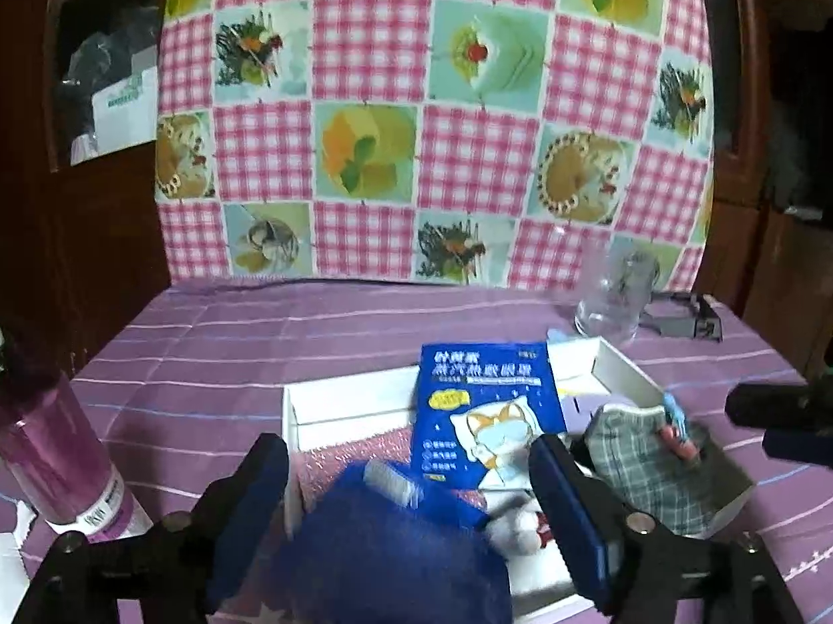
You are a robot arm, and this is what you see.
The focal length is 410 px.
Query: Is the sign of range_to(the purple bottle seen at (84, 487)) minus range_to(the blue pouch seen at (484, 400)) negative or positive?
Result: Negative
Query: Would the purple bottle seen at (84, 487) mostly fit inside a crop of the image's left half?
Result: Yes
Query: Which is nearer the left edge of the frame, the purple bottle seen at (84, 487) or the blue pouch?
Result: The purple bottle
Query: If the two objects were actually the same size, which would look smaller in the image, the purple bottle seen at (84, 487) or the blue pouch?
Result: The blue pouch
